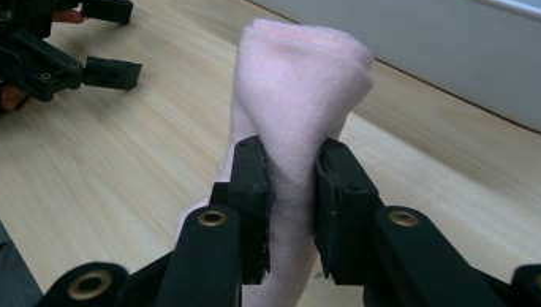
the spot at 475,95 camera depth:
20 cm.
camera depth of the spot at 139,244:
22 cm.
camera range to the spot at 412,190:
20 cm.
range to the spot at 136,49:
30 cm.
